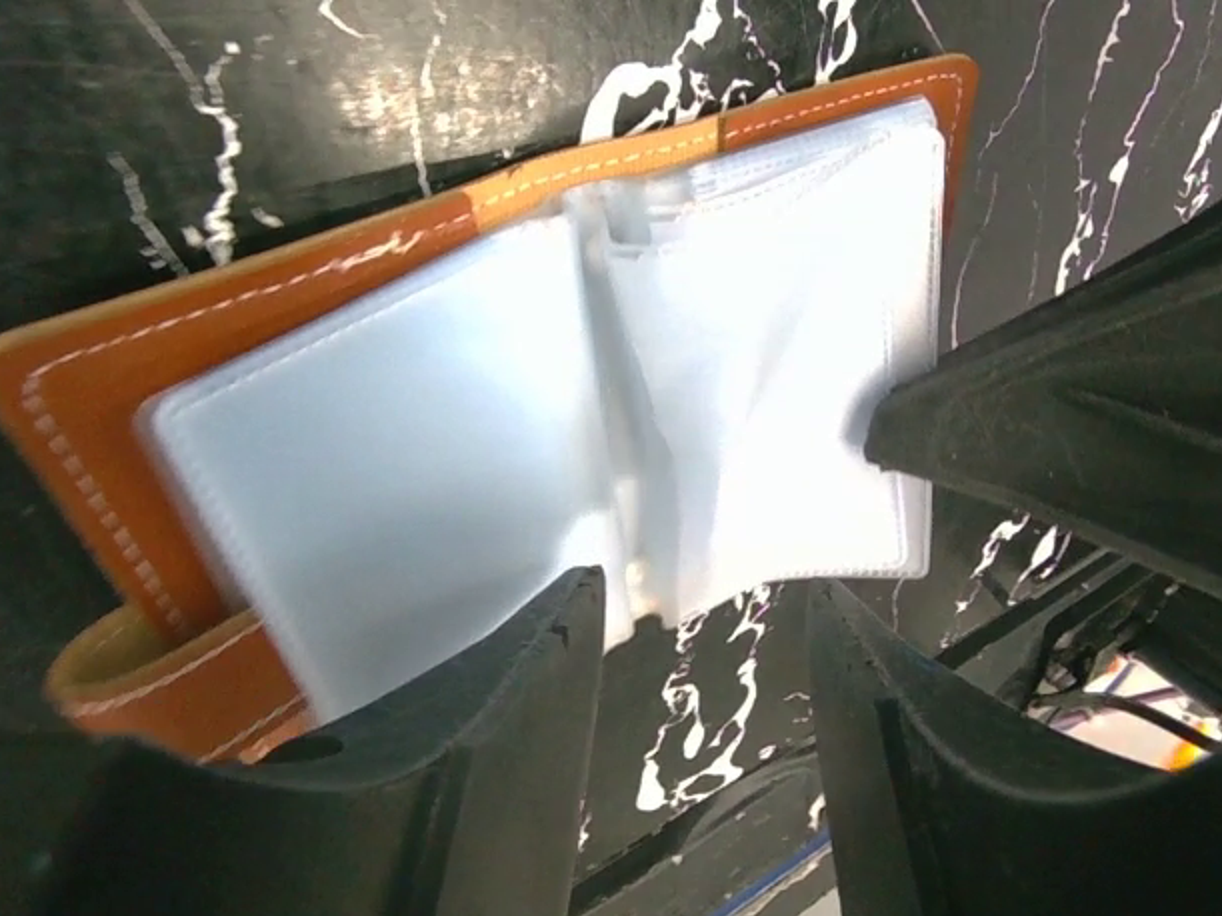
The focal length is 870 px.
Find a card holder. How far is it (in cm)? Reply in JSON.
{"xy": [585, 401], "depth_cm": 14.7}
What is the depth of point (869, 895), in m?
0.09
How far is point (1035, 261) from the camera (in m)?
0.22
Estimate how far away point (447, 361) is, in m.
0.13
